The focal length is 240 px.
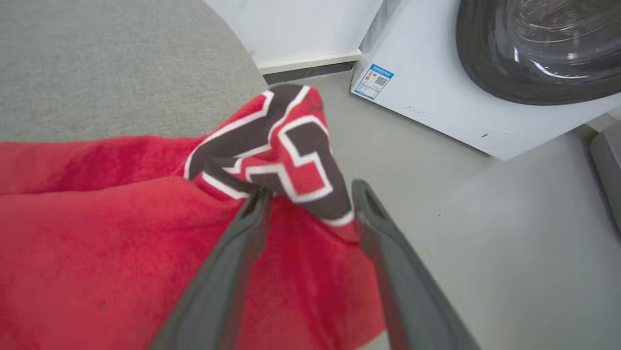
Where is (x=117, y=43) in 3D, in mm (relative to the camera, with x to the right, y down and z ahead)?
(-147, -99, 174)

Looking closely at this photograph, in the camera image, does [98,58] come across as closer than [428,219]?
Yes

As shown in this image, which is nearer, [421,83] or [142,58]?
[142,58]

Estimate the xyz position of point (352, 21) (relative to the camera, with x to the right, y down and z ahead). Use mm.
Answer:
(115, -399, 611)

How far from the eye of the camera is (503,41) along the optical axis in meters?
0.440

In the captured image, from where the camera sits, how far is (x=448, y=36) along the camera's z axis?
1.879ft

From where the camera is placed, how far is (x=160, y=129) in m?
0.156

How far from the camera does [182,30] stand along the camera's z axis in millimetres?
208

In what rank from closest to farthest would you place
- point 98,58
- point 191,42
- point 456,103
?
point 98,58 → point 191,42 → point 456,103

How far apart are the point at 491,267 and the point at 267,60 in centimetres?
78.2

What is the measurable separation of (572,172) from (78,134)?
144.7cm

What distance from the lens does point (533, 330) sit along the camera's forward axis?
0.531m

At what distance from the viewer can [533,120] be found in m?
0.647

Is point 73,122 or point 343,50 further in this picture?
point 343,50

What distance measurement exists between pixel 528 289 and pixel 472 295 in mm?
192

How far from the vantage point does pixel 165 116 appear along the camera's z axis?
0.161 metres

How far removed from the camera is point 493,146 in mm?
789

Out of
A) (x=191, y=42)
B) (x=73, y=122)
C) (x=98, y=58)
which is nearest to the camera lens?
(x=73, y=122)

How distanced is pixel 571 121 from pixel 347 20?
677 millimetres

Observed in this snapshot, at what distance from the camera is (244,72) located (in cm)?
21.3

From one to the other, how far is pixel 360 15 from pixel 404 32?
0.401ft

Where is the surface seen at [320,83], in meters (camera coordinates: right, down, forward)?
(0.037, -0.283, 0.746)

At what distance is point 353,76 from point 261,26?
385 mm
